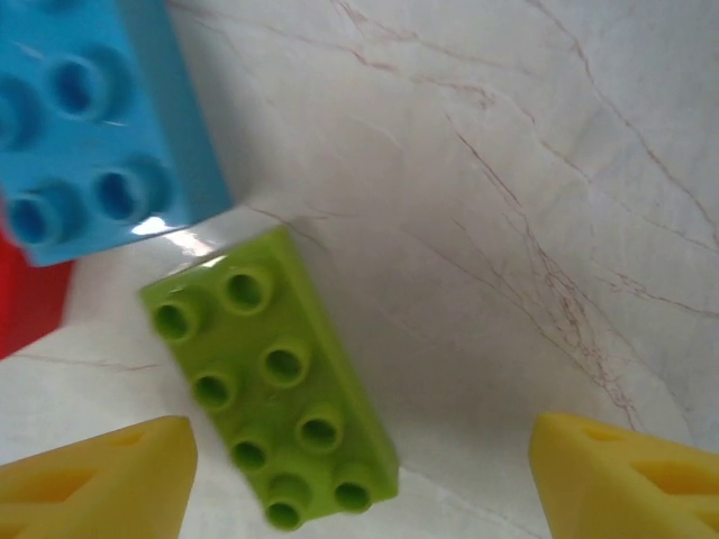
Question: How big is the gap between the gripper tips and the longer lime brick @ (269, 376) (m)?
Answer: about 0.024 m

